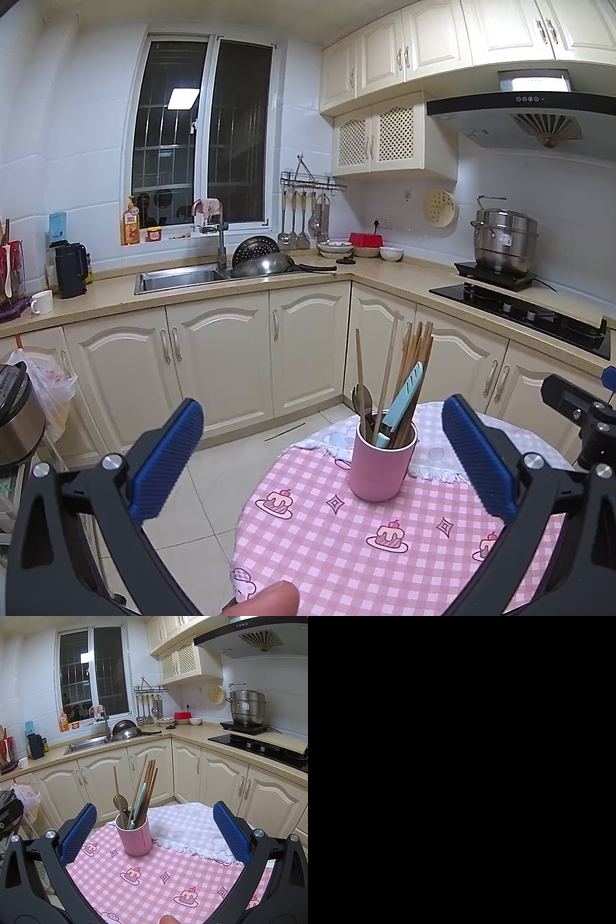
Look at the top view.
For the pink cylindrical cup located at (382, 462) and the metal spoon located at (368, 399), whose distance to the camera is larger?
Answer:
metal spoon
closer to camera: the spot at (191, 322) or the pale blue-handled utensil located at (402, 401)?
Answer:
pale blue-handled utensil located at (402, 401)
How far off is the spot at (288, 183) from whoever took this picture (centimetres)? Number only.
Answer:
167.0
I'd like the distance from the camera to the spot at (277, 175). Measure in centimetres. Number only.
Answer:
164.2
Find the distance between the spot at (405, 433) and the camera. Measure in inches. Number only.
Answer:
13.7
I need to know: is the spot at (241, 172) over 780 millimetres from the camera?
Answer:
Yes
